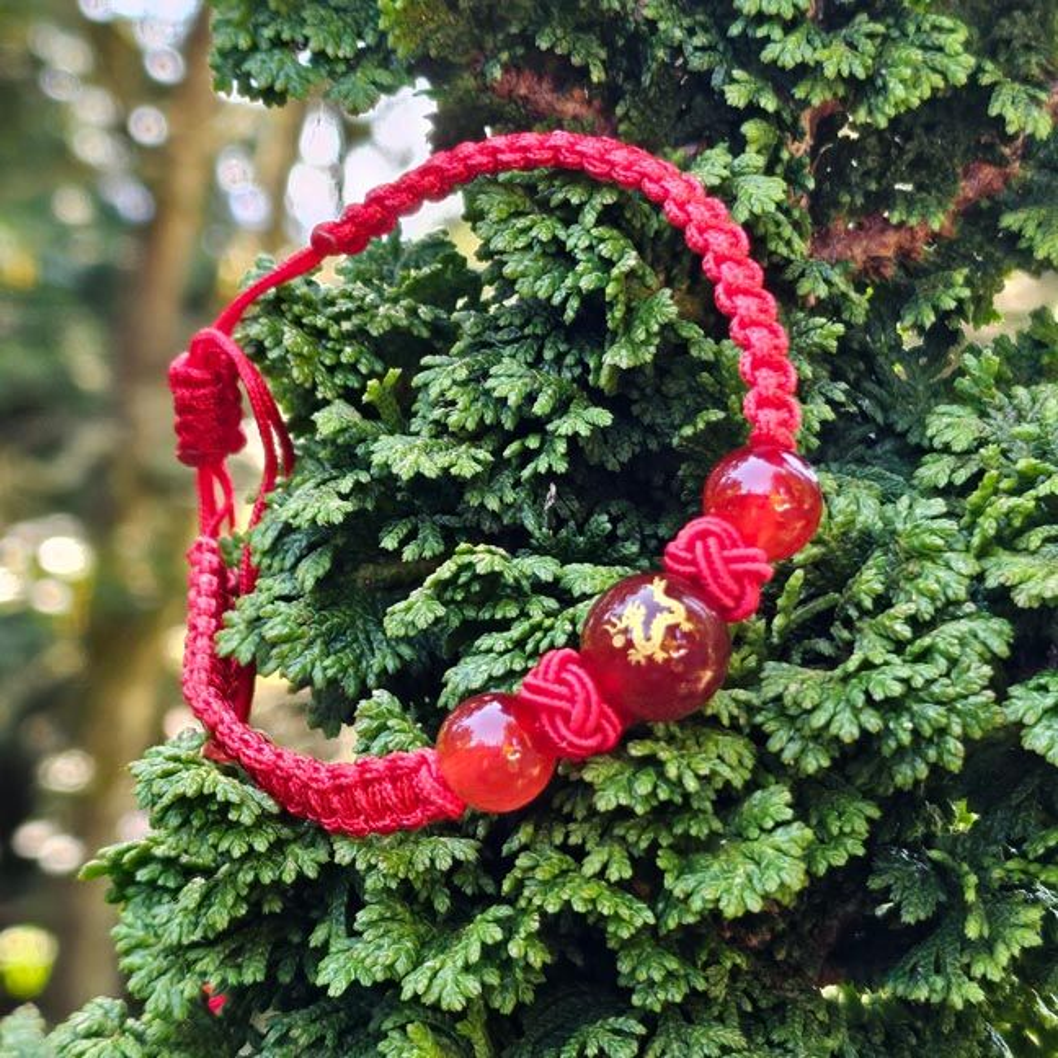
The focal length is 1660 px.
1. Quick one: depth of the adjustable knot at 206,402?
Depth: 14.1 centimeters.
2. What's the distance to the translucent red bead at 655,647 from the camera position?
Somewhere near 11.3 centimeters.
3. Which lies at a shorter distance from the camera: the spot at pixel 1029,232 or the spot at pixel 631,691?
The spot at pixel 631,691, I think.
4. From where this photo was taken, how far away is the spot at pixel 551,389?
I'd say 12.5 centimeters.
